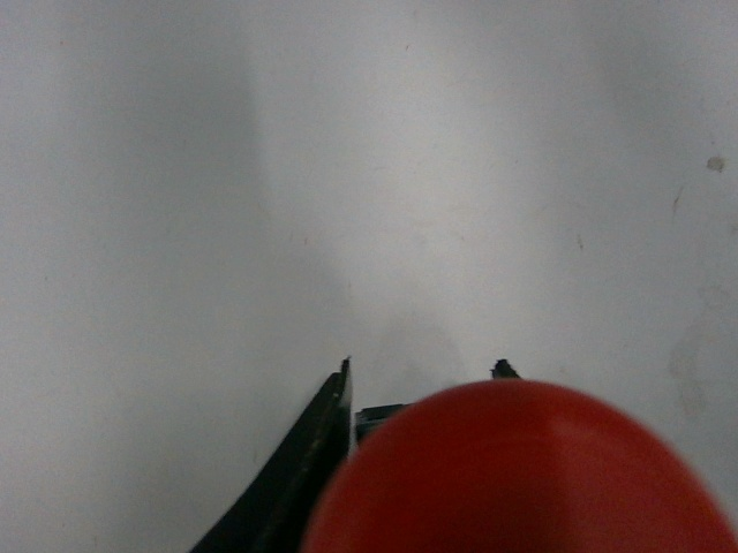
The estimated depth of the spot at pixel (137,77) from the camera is 0.128 m.
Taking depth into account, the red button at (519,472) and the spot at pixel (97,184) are 0.121 m apart.
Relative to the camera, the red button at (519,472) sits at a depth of 0.059 m.
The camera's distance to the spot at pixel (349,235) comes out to 0.115 m.
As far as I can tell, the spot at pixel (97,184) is 0.120 m from the camera.
